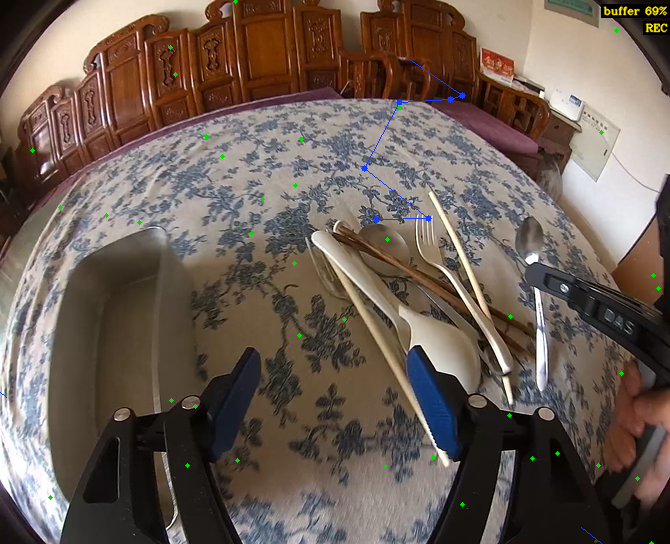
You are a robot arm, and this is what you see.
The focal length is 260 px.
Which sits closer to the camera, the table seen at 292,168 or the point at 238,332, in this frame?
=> the point at 238,332
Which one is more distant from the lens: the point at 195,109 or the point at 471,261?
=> the point at 195,109
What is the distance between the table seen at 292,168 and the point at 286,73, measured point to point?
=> ~99.2 centimeters
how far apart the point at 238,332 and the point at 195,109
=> ~122.1 centimeters
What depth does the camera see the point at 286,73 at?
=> ~85.5 centimeters
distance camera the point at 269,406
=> ~14.7 centimeters
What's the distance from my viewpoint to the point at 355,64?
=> ~72.0 centimeters
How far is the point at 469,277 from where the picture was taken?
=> ~18.6 centimeters
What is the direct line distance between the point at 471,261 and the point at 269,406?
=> ~20.8 centimeters
